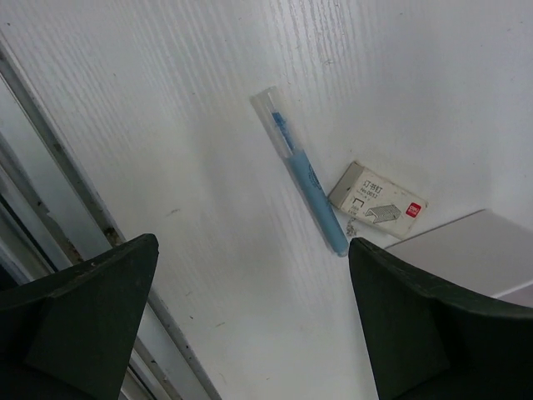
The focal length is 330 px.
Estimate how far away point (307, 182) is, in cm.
19.3
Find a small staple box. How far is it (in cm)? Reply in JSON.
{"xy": [367, 196], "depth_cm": 19.5}
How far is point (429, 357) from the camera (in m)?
0.08
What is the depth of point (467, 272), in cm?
18.7
